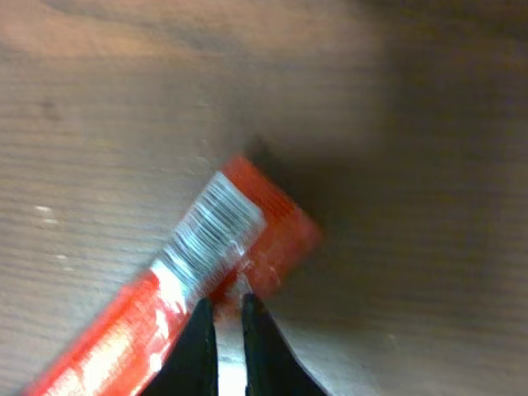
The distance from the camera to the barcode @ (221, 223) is 10.3 cm.
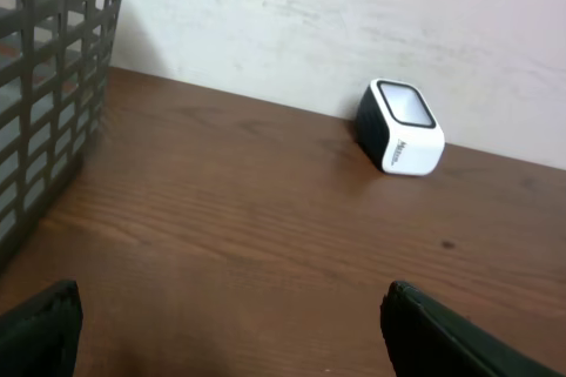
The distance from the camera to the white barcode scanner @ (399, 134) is 47.9 cm.
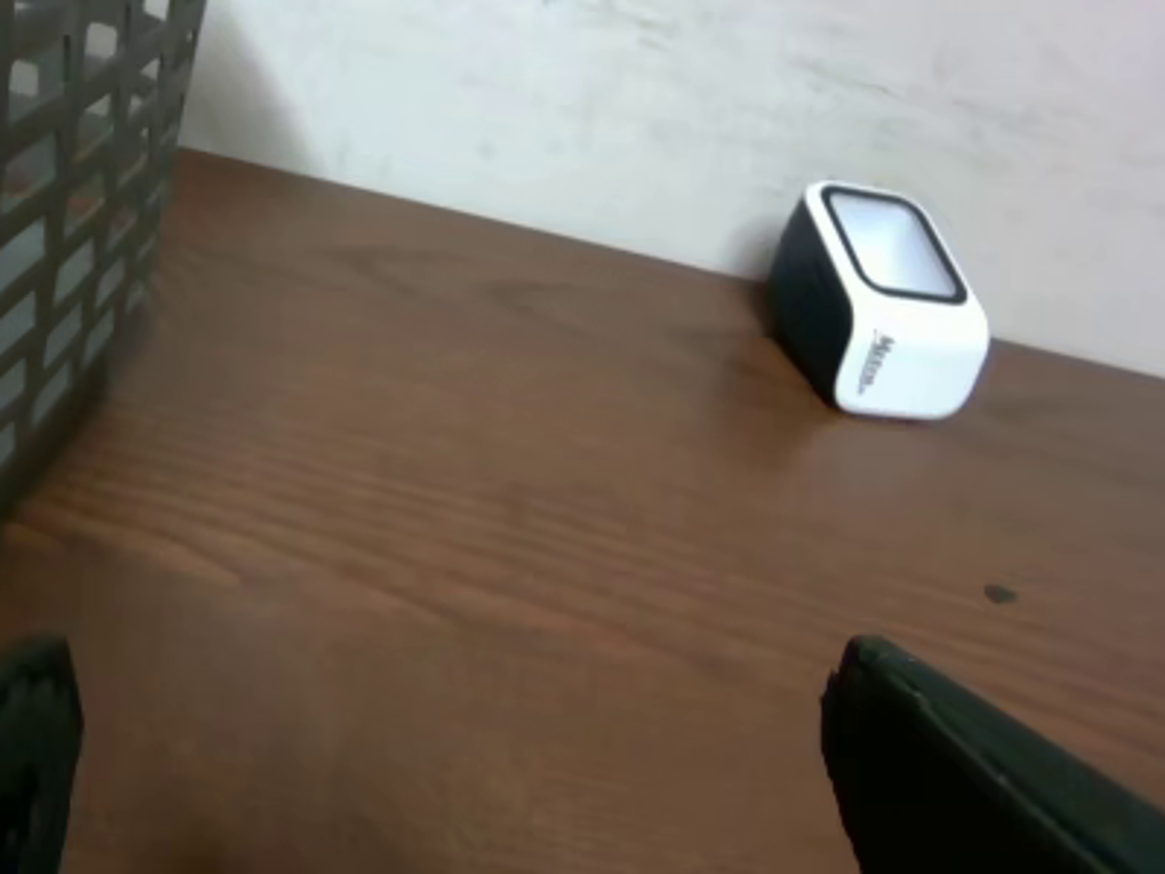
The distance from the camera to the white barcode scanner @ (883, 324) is 48.4 cm.
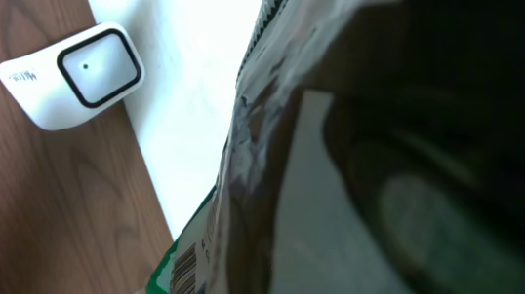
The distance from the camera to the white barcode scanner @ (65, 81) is 33.7 cm.
